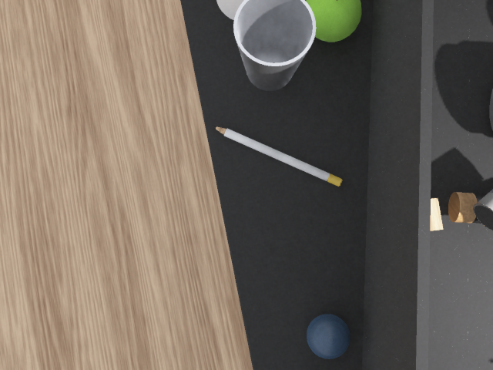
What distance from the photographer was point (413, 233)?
0.392 metres

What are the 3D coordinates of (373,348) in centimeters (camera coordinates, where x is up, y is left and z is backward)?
(-15.4, -12.0, -48.9)

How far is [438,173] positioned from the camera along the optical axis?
1.821 ft

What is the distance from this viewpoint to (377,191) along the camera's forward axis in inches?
20.20

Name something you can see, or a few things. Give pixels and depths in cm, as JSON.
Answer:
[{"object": "cup", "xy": [273, 39], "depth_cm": 55.6}, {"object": "ball", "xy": [328, 336], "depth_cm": 49.5}]

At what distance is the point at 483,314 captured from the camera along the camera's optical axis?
53.6 centimetres

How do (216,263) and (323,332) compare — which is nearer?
(323,332)

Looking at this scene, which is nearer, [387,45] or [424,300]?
[424,300]

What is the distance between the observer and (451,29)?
57.5 centimetres

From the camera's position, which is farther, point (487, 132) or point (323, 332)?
point (487, 132)

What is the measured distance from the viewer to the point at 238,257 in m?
0.547

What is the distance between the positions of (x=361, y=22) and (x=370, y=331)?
0.331 m

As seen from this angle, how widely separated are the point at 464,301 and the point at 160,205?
991 mm

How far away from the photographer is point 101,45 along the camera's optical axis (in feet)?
4.831

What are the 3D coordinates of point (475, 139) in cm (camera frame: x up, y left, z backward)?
(4.8, -24.6, -55.9)

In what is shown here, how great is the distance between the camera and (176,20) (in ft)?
4.861

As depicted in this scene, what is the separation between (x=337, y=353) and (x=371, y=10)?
1.211ft

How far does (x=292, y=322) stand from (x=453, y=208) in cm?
20.0
